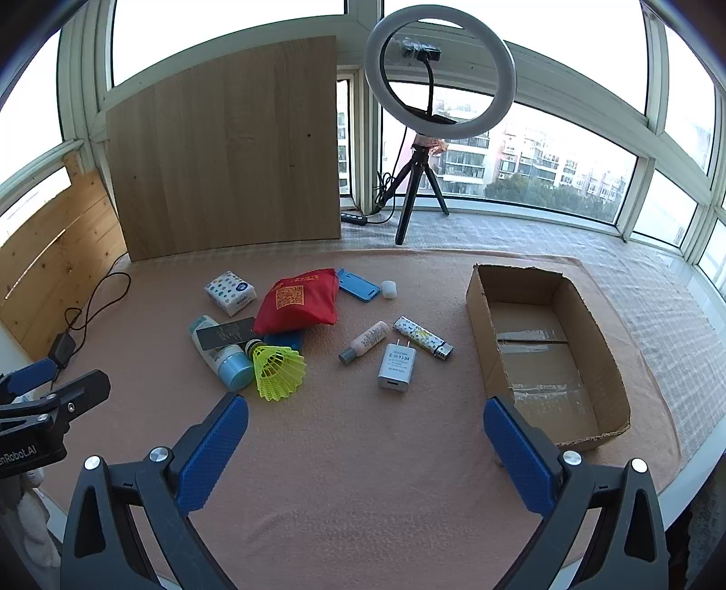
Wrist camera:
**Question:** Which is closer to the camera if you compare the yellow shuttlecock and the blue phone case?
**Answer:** The yellow shuttlecock.

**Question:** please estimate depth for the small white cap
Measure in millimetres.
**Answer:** 412 mm.

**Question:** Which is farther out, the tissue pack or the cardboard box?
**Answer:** The tissue pack.

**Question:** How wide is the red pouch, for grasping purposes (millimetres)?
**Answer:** 98 mm.

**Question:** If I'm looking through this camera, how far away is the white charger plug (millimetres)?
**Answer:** 304 mm.

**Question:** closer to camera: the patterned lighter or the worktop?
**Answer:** The worktop.

